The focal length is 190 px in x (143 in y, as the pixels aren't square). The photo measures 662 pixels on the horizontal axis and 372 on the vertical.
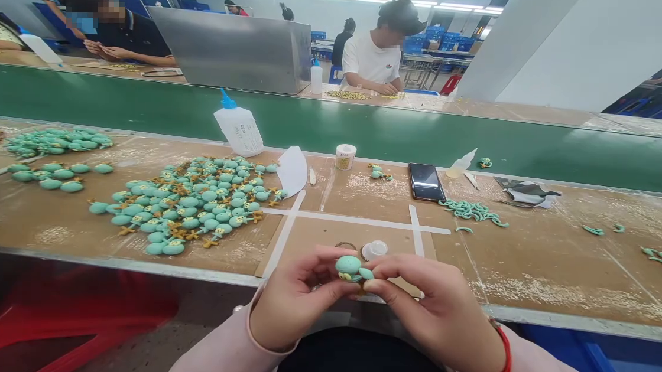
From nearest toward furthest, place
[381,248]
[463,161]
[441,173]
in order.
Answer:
[381,248] → [463,161] → [441,173]

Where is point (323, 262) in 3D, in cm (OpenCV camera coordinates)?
(-0.7, 10.3, 19.5)

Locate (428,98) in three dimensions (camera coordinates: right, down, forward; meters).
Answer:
(0.623, -0.744, 1.126)

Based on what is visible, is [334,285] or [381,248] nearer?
[334,285]

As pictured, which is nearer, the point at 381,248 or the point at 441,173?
the point at 381,248

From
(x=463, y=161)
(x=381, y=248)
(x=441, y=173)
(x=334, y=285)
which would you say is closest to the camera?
(x=334, y=285)

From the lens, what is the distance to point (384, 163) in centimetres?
51.1

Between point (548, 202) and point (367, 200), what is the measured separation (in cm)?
47.5

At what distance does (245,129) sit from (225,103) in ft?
0.255

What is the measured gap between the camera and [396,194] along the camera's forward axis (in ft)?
1.438

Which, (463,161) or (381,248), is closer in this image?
(381,248)

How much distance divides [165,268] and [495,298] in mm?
514

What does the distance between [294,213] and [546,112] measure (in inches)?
72.40

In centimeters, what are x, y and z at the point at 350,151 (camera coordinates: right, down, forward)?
(4.8, -11.4, 45.3)

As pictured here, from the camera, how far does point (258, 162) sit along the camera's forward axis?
0.498 m

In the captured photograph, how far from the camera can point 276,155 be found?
542 millimetres

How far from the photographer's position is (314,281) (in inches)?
8.36

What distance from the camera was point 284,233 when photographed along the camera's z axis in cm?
35.7

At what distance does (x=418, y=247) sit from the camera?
0.340m

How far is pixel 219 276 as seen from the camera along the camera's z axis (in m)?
0.304

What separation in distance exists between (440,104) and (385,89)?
0.351m

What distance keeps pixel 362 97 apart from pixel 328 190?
35.66 inches

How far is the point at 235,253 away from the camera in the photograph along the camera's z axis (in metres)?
0.329
